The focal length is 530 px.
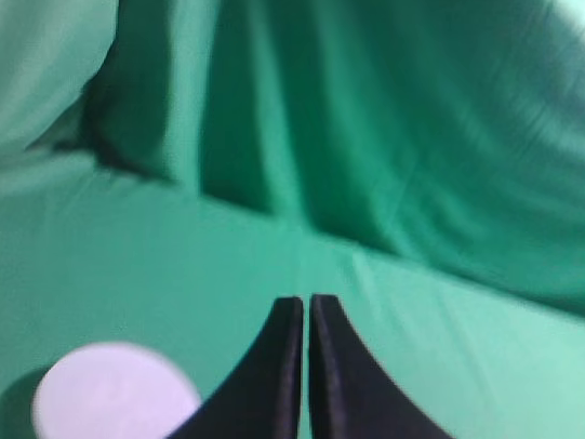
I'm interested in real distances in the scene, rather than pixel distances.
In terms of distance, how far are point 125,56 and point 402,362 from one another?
49.4cm

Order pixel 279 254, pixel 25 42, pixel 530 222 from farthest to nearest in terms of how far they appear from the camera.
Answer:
pixel 530 222 → pixel 279 254 → pixel 25 42

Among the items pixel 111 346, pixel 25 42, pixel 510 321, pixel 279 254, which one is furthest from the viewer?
pixel 510 321

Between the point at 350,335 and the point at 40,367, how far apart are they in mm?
380

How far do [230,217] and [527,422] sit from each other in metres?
0.428

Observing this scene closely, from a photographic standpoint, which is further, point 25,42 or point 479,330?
point 479,330

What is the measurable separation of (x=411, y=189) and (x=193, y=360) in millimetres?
451

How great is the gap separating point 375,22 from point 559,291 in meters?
0.539

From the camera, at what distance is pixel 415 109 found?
0.726 meters

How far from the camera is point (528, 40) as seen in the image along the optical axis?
0.654 m

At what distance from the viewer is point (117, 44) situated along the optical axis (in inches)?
26.04

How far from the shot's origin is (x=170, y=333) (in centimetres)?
49.3

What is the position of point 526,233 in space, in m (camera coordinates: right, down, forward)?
(0.366, 0.021, 0.834)

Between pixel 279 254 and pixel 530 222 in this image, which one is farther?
pixel 530 222

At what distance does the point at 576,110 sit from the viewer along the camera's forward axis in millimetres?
713

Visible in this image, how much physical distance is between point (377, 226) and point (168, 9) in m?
0.428

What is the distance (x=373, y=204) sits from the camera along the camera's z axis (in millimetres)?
803

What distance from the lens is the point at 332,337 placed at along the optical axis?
3.80 inches

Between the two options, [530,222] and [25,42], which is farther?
[530,222]

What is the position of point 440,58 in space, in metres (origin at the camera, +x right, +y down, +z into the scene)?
(0.192, -0.208, 0.680)

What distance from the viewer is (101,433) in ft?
1.223

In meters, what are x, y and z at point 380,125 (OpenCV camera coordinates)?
(0.123, -0.132, 0.741)

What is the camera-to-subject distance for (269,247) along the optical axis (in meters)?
0.703
